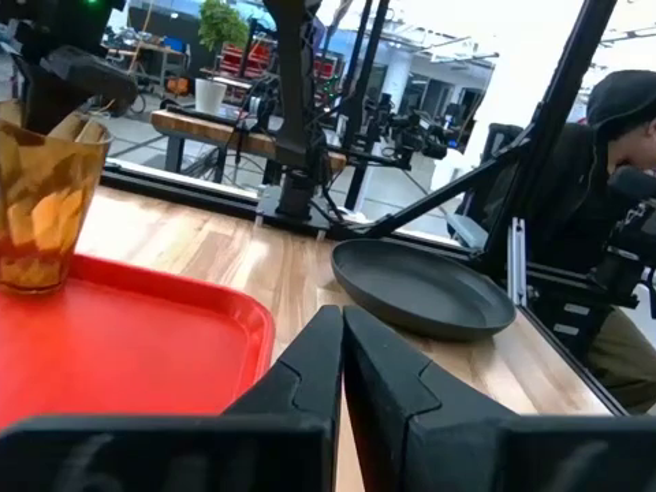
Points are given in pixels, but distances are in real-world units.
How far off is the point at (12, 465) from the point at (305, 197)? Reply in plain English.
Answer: Somewhere around 0.726 m.
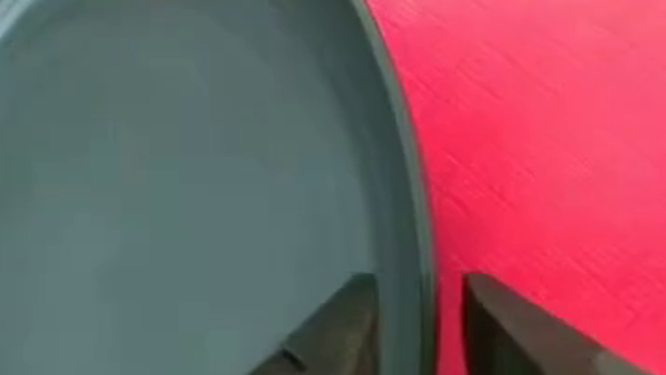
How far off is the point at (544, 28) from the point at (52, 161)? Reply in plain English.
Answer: Somewhere around 0.151 m.
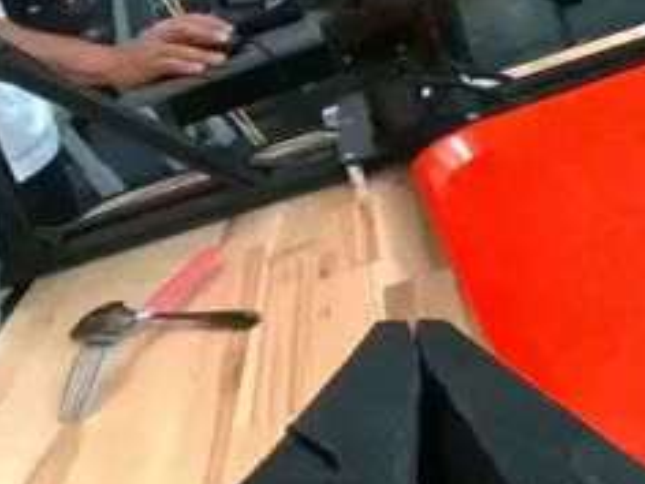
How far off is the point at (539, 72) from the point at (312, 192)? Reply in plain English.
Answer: Somewhere around 0.235 m.
